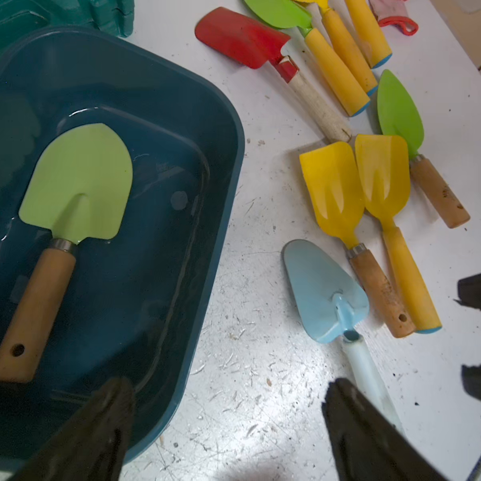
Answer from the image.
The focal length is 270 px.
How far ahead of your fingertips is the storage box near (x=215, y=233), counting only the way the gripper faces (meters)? 0.103 m
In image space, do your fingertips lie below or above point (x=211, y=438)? above
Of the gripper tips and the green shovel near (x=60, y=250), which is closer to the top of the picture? the green shovel near (x=60, y=250)
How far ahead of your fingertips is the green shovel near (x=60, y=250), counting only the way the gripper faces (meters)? 0.104 m
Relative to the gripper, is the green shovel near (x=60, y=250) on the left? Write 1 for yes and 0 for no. 1
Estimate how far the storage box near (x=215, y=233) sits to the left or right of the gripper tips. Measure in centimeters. left by 1.0 cm
